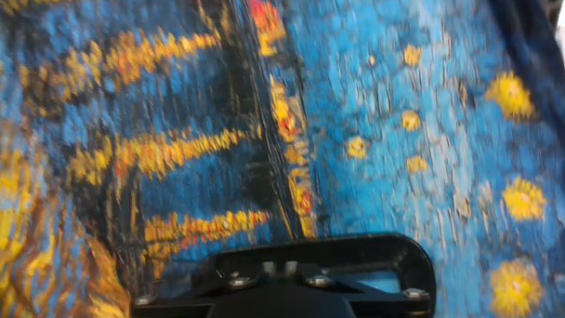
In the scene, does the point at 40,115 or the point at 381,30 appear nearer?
the point at 381,30

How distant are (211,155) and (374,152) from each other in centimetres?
21.2

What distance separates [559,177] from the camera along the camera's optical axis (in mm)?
478

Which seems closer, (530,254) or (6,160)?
(530,254)

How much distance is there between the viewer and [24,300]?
597 millimetres

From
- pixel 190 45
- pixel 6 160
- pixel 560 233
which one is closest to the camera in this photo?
pixel 560 233

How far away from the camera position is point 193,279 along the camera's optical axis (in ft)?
1.804

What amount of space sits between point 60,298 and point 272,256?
308 mm

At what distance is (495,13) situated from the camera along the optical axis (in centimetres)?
49.8

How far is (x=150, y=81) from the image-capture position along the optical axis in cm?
58.0

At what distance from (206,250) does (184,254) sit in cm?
3.1

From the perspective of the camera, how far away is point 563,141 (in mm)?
476

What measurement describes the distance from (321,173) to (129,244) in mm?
276

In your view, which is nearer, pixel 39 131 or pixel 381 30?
pixel 381 30

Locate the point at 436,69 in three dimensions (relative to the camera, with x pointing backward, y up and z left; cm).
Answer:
(-51.0, 10.9, -18.8)

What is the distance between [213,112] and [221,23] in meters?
0.120

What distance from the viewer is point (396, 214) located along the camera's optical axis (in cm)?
51.1

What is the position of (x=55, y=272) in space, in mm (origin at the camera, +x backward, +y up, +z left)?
(-590, -157, 314)

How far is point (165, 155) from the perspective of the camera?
1.868 ft

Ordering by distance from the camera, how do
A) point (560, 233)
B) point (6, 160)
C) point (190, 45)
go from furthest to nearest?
point (6, 160), point (190, 45), point (560, 233)

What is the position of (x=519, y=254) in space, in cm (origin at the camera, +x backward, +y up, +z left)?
(-48.4, -11.0, -27.3)

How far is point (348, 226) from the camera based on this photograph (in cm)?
52.0

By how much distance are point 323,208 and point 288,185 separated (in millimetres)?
54
